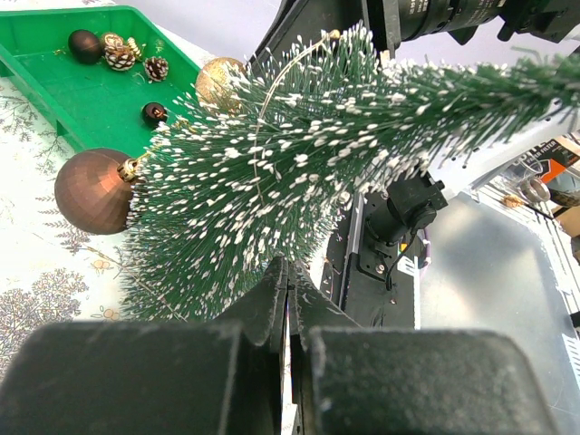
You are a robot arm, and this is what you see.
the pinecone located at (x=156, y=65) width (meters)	0.04
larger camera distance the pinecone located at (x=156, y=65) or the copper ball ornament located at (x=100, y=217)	pinecone
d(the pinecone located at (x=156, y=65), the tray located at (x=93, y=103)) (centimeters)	13
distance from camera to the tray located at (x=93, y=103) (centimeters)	53
